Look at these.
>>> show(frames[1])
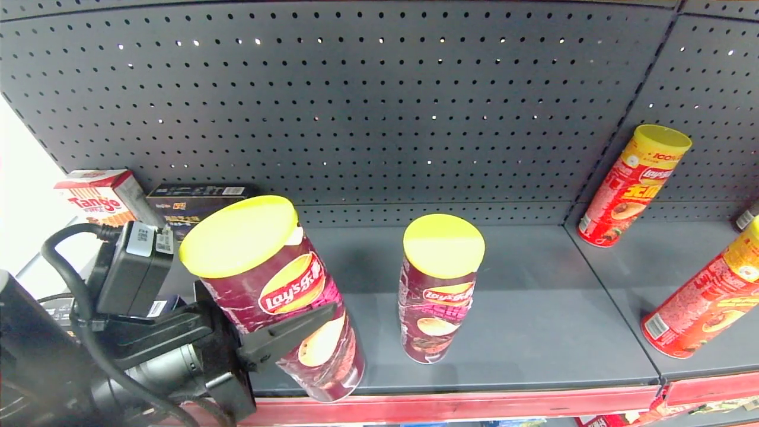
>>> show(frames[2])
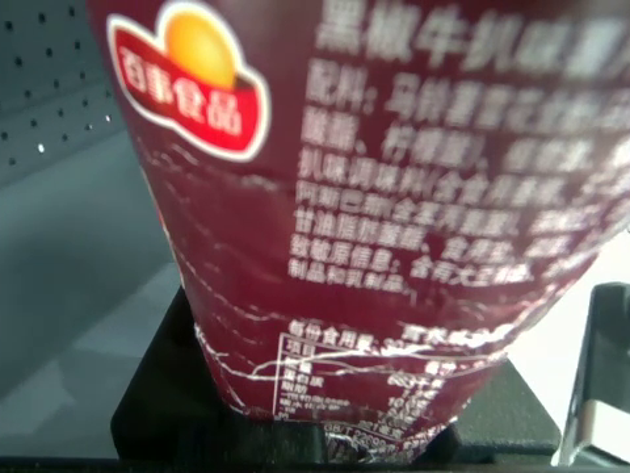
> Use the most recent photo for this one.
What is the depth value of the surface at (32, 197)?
31.9cm
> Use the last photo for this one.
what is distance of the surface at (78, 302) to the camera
26.6cm
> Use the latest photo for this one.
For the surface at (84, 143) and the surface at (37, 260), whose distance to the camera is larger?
The surface at (84, 143)
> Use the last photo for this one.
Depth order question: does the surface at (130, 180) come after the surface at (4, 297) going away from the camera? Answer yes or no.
Yes
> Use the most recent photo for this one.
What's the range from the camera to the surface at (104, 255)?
29.8cm
